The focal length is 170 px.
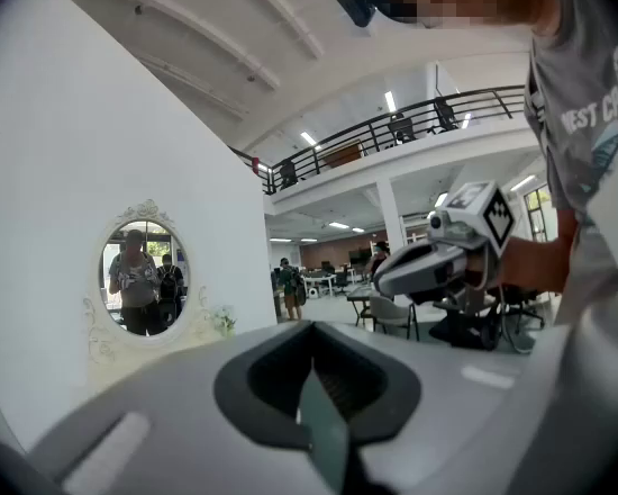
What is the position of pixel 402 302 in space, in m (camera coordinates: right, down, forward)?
(1.038, 0.613, 1.707)

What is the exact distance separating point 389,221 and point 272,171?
129.05 inches

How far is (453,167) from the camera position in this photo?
2277 mm

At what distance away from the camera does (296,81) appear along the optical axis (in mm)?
3296

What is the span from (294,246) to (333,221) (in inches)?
69.59

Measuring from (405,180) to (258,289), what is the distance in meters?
3.072

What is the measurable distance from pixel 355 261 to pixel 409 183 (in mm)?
3512

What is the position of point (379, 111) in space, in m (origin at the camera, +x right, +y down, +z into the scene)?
(2.133, -4.057, 4.003)

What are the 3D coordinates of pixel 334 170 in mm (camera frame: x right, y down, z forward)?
(496, -1499, 3079)

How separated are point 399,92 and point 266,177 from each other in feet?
14.497

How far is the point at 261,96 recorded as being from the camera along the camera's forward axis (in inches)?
145.54

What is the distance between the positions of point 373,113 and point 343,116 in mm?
941

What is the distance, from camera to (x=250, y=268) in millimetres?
1261

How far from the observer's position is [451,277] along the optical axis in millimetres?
149

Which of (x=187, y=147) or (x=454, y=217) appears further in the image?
(x=187, y=147)

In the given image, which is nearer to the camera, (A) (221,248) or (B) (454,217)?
(B) (454,217)

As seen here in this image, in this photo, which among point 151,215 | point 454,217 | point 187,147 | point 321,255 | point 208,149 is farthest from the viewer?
point 321,255

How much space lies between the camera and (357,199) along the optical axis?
3.683 metres

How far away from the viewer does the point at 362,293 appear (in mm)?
2503

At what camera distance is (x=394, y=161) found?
8.342 feet

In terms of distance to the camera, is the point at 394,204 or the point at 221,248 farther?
the point at 394,204

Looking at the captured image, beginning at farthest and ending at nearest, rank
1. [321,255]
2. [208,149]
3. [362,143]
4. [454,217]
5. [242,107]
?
1. [321,255]
2. [242,107]
3. [362,143]
4. [208,149]
5. [454,217]

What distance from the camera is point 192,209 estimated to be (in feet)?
2.918
